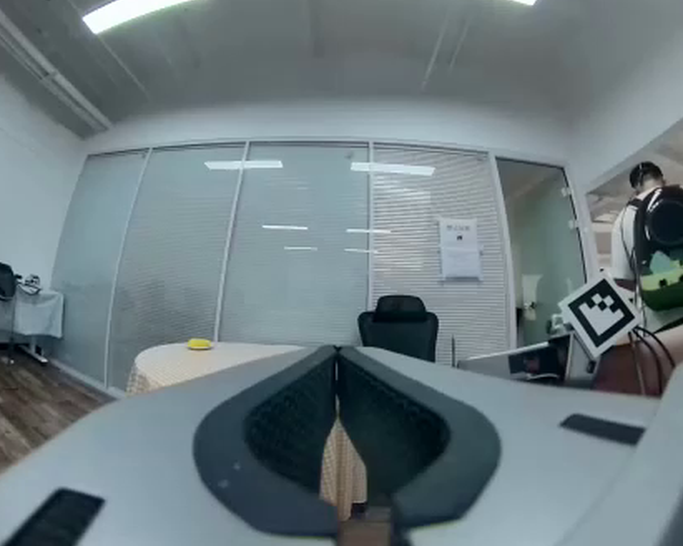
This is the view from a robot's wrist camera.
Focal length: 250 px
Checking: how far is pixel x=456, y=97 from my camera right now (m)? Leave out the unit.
1.94
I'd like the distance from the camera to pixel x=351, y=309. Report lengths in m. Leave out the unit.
1.75
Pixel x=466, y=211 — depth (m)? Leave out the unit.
1.83
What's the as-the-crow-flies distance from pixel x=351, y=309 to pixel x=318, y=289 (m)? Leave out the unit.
0.27
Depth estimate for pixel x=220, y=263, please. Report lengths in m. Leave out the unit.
1.77
